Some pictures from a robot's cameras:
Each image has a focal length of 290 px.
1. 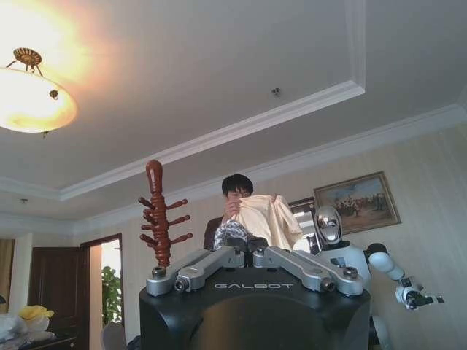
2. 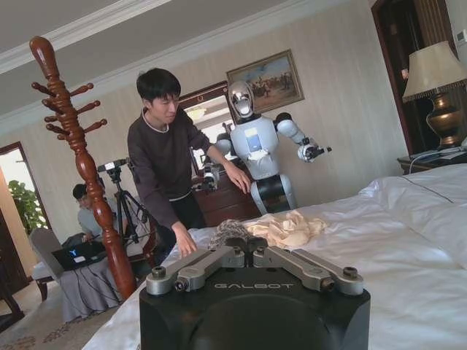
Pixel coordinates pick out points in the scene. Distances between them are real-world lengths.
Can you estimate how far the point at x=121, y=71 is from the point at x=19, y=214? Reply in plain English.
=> I'd say 2.89 m.
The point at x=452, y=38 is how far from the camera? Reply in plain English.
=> 2.07 m, roughly.
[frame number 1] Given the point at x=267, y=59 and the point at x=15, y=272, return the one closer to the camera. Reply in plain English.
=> Should be the point at x=267, y=59.
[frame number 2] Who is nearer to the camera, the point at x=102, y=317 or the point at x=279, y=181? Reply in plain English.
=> It looks like the point at x=279, y=181 is nearer.
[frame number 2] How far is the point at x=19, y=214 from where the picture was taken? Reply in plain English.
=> Depth: 4.53 m.
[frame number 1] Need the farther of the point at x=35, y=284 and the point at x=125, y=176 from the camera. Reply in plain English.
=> The point at x=35, y=284 is the more distant one.
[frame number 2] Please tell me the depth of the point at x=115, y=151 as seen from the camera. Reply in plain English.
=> I'd estimate 3.89 m.
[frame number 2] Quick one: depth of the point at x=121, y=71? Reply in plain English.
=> Close to 3.72 m.
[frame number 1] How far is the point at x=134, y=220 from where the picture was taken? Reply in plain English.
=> Estimated at 4.63 m.
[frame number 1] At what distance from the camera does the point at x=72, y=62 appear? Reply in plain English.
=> I'd estimate 1.91 m.
